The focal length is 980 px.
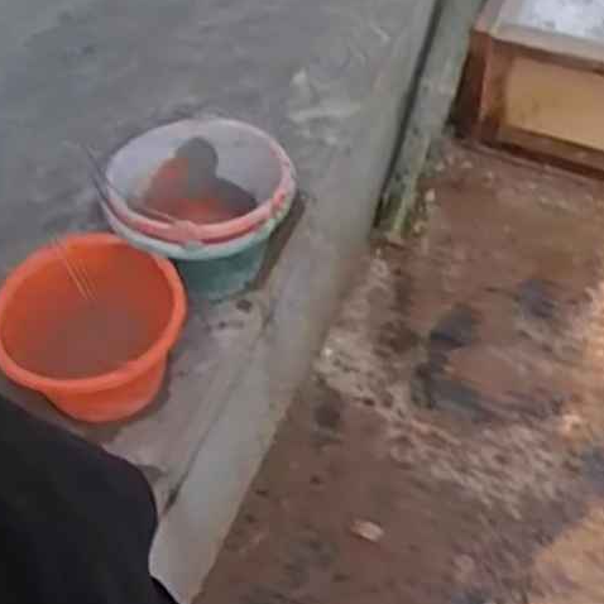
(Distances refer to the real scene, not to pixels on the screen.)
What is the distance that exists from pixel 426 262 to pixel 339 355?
326 millimetres

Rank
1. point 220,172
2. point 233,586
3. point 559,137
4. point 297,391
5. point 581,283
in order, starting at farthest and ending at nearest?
point 559,137, point 581,283, point 297,391, point 233,586, point 220,172

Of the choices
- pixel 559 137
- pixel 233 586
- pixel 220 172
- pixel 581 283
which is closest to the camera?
pixel 220 172

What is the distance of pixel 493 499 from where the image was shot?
1.823 metres

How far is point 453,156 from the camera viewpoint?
95.21 inches

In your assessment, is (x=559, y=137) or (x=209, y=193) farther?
(x=559, y=137)

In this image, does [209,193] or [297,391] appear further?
[297,391]

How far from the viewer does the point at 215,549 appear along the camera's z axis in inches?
65.58

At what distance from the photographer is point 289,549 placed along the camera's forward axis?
173.8cm

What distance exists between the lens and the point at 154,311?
1279mm

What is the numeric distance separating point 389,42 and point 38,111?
719 millimetres

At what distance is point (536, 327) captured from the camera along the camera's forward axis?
2.078 metres

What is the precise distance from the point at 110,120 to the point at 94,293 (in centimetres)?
48.8

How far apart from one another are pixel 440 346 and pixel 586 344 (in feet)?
1.003

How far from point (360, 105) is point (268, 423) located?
62.2cm

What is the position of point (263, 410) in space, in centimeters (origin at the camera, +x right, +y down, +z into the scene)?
(-6.5, 18.3, 167.1)

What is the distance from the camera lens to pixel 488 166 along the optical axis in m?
2.380

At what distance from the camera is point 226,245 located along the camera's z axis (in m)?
1.346

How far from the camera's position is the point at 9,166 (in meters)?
1.642

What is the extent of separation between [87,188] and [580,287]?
1.112m

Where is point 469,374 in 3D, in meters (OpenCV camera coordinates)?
(0.343, 0.149, 2.012)

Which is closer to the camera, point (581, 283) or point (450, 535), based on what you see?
point (450, 535)

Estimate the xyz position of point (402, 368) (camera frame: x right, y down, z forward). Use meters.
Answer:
(0.207, 0.136, 2.025)
